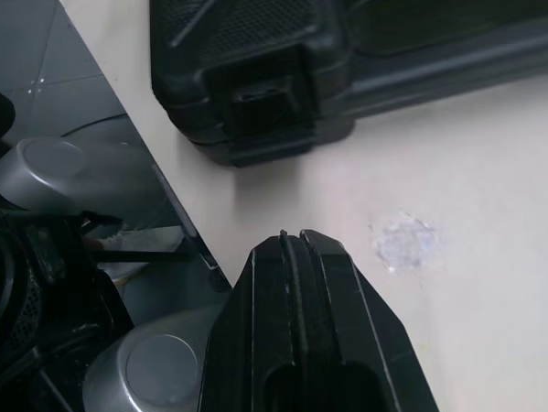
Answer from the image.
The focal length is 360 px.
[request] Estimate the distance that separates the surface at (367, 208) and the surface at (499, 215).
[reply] 1.8 inches
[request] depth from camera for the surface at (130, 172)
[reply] 15.7 inches
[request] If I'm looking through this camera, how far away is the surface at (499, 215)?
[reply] 5.0 inches
